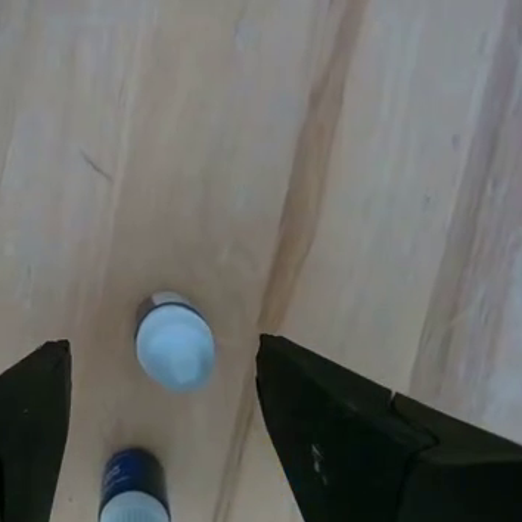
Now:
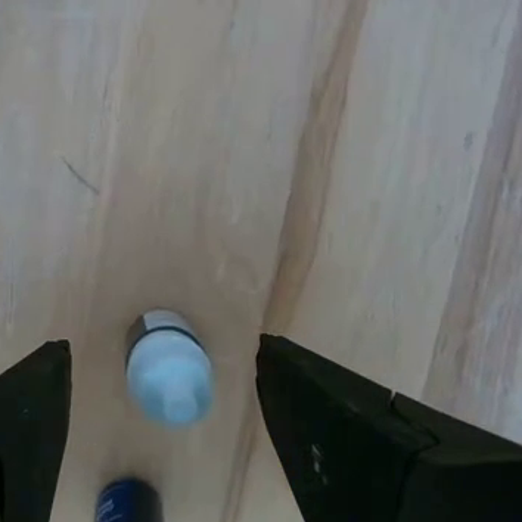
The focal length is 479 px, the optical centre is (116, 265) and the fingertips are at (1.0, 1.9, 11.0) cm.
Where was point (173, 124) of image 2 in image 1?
[182, 120]
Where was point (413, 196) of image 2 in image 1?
[403, 191]
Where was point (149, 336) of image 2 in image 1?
[157, 310]
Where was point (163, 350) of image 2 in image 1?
[170, 322]
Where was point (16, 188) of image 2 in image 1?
[37, 176]
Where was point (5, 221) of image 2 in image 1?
[25, 206]
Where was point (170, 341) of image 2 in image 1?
[176, 314]
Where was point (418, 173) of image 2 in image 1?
[408, 169]
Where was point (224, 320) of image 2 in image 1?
[227, 302]
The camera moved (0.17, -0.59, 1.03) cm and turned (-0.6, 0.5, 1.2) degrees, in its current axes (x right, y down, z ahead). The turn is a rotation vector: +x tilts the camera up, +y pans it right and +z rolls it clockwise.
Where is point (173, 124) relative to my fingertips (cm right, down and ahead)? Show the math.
In image 1: (182, 120)
Lens distortion: small
Without the rotation = (182, 120) rotated by (0.6, -0.5, -1.2) degrees = (175, 113)
Parallax in y = 113 - 124 = -11 px
Pixels from centre = 113 - 265 = -152 px
Depth = (focal length * move down - pixels from centre * move ahead) / parallax = (479 * (-0.59) - (-152) * 1.03) / (-11) = (-282.61 - (-156.56)) / (-11) = -126.05 / (-11) = 11.5 cm
Right of the camera = (x - centre x) * depth / focal length = (173 - 116) * 11.5 / 479 = 1.4 cm
Down from the camera = (y - centre y) * depth / focal length = (124 - 265) * 11.5 / 479 = -3.4 cm
Offset = (right, down, depth) - fingertips = (1.4, -3.4, 11.5) - (1.0, 1.9, 11.0) = (0.4, -5.3, 0.5) cm
If I closed now, would that point be between the fingertips? no
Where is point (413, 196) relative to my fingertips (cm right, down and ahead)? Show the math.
In image 1: (403, 191)
Lens distortion: small
Without the rotation = (403, 191) rotated by (0.6, -0.5, -1.2) degrees = (396, 180)
Parallax in x = 396 - 413 = -17 px
Pixels from centre = 396 - 116 = 280 px
Depth = (focal length * move right - pixels from centre * move ahead) / parallax = (479 * 0.17 - 280 * 1.03) / (-17) = (81.43 - 288.4) / (-17) = -206.97 / (-17) = 12.2 cm
Right of the camera = (x - centre x) * depth / focal length = (413 - 116) * 12.2 / 479 = 7.6 cm
Down from the camera = (y - centre y) * depth / focal length = (196 - 265) * 12.2 / 479 = -1.8 cm
Offset = (right, down, depth) - fingertips = (7.6, -1.8, 12.2) - (1.0, 1.9, 11.0) = (6.6, -3.7, 1.2) cm
If I closed now, would that point be between the fingertips? no
